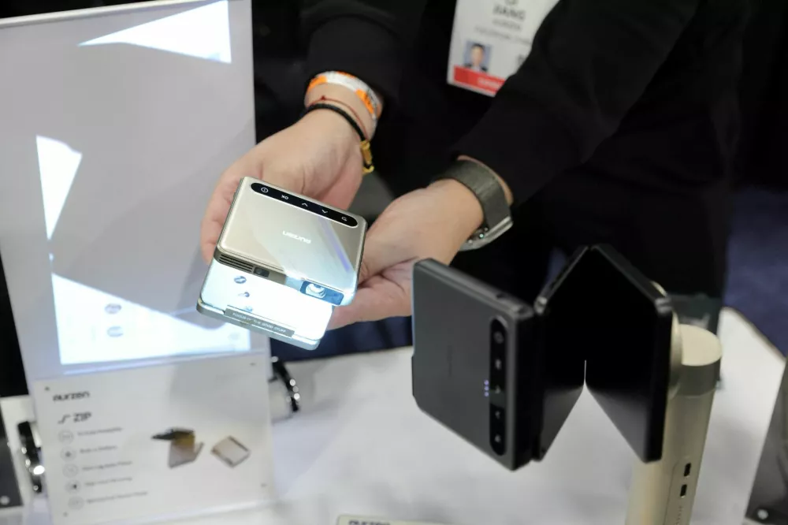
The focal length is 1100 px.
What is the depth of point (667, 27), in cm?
77.0
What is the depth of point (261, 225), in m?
0.66
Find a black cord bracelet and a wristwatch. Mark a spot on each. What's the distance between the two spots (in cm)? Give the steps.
Black cord bracelet: at (353, 124), depth ≈ 78.1 cm
Wristwatch: at (485, 199), depth ≈ 77.2 cm
Difference across the image ≈ 10.7 cm
Depth difference = 78.1 - 77.2 = 0.9 cm
Total distance = √(difference across the image² + depth difference²) = √(10.7² + 0.9²) = 10.7 cm
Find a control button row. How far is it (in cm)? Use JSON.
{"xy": [304, 204], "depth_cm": 67.7}
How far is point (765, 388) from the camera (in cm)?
88.5
